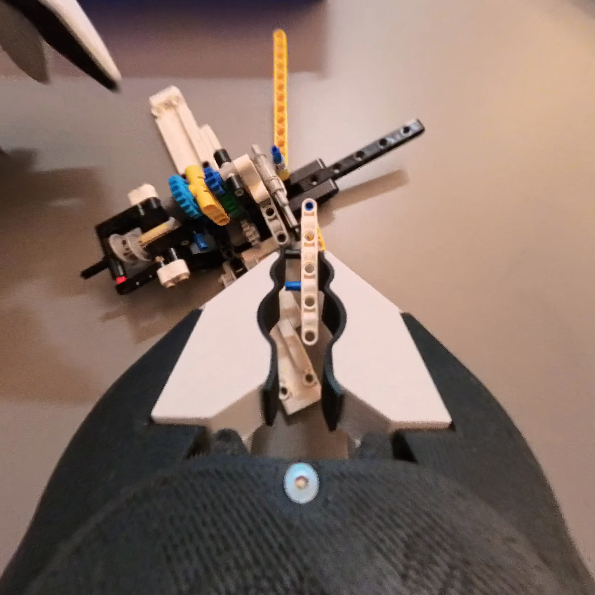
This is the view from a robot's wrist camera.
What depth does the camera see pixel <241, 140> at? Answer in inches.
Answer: 8.2 in
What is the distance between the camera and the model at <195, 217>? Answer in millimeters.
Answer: 140 mm
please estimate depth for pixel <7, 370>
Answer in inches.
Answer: 7.2 in
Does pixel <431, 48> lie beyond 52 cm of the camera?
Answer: no
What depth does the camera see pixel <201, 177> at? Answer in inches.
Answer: 5.5 in
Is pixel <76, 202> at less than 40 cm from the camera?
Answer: yes
